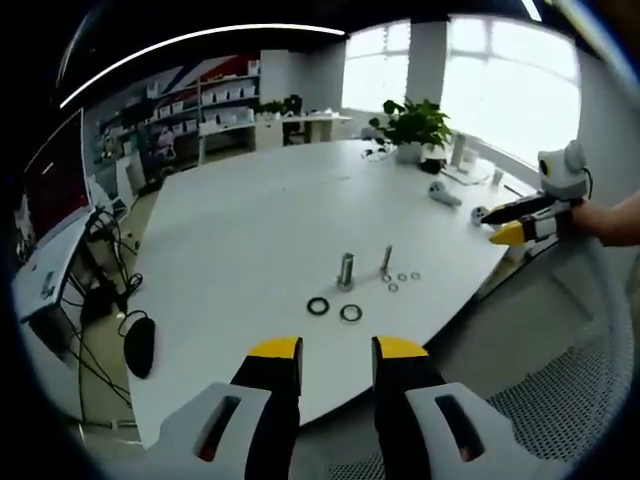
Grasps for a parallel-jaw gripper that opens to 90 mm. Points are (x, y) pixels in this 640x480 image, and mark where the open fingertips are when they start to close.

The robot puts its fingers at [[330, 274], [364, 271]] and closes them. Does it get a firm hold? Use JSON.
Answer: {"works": true}

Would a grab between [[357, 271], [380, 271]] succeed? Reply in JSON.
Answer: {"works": false, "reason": "misses"}

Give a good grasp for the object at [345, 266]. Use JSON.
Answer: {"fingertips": [[330, 270], [363, 271]]}

